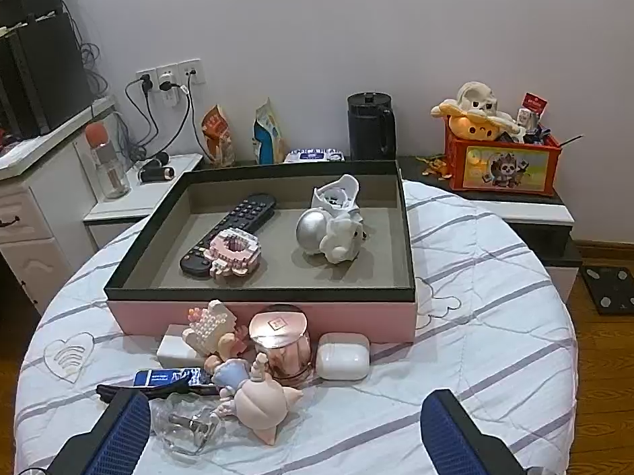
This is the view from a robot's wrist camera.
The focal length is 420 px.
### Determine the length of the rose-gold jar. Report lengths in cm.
6.2

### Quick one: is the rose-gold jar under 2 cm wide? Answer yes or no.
no

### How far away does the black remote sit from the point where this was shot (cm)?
49.9

